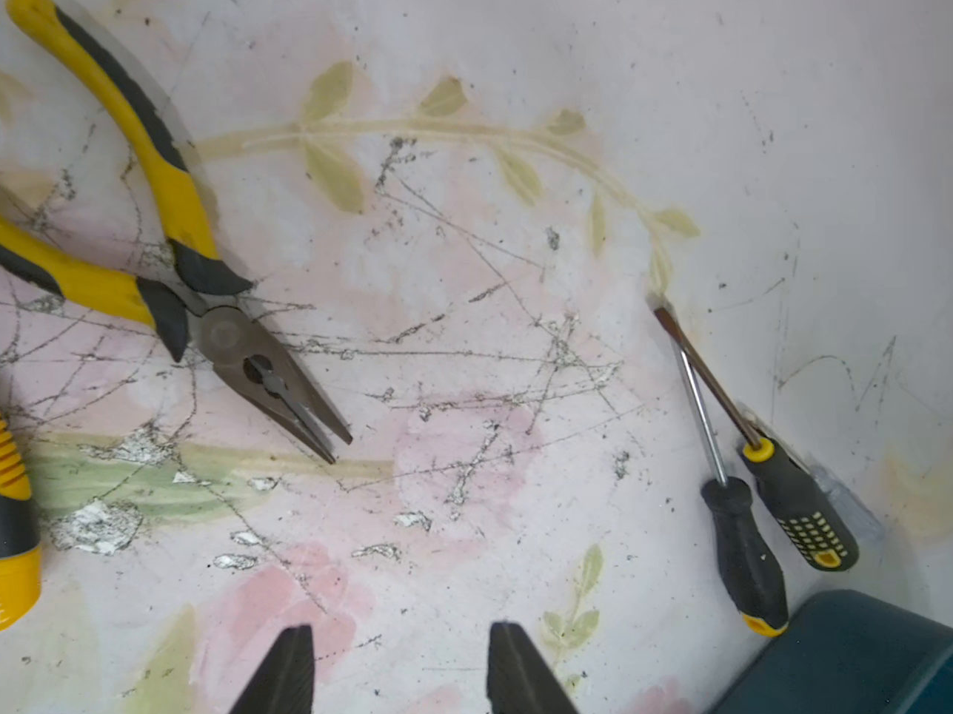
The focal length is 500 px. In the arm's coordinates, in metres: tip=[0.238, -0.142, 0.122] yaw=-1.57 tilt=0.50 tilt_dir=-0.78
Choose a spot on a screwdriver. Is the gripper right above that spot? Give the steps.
Screwdriver: at (792, 496)
Where the gripper would land: (304, 479)
Offset right in the picture ≈ 0.251 m
Offset up in the picture ≈ -0.031 m
Picture right, in the arm's axes = (cos(yaw), sin(yaw)) = (cos(-1.57), sin(-1.57)) = (0.001, -1.000)
Picture up, in the arm's axes = (-sin(yaw), cos(yaw)) = (1.000, 0.001)
Move = offset right * picture right + offset up * picture up = 0.251 * (0.001, -1.000) + (-0.031) * (1.000, 0.001) = (-0.031, -0.251) m
Target = tip + move = (0.238, -0.142) + (-0.031, -0.251) = (0.207, -0.393) m
Distance to move = sqrt((-0.031)^2 + (-0.251)^2) = 0.253 m
Lined up (within 0.02 m)? 0.253 >= 0.02, so no
